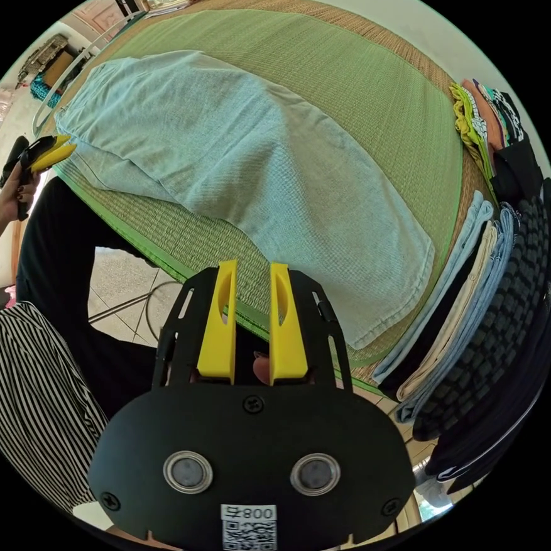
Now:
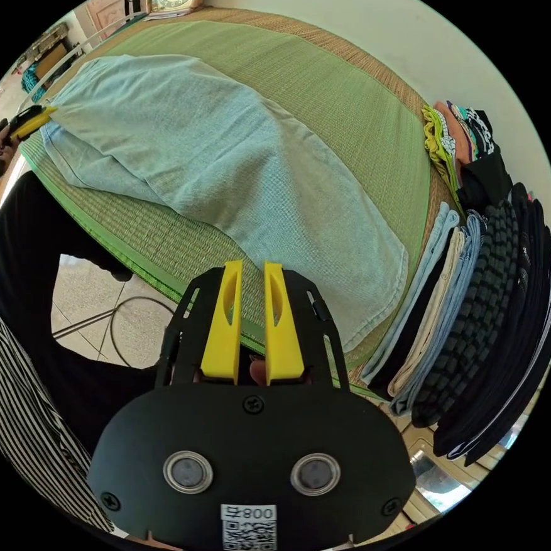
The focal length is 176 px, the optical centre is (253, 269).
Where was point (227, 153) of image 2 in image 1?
[232, 149]
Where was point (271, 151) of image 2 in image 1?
[274, 143]
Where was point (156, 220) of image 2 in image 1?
[173, 217]
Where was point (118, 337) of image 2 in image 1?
[153, 319]
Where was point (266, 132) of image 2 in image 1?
[270, 122]
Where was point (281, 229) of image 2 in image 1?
[287, 224]
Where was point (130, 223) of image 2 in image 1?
[152, 221]
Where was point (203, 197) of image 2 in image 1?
[211, 196]
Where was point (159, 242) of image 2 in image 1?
[177, 237]
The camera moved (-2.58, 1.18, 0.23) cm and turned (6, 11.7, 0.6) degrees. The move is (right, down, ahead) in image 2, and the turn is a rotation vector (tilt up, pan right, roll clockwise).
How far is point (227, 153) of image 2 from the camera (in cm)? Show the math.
In image 1: (232, 149)
Lens distortion: too large to triangulate
Estimated depth ≈ 14.5 cm
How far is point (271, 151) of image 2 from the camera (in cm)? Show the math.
In image 1: (274, 143)
Lens distortion: too large to triangulate
Estimated depth ≈ 14.7 cm
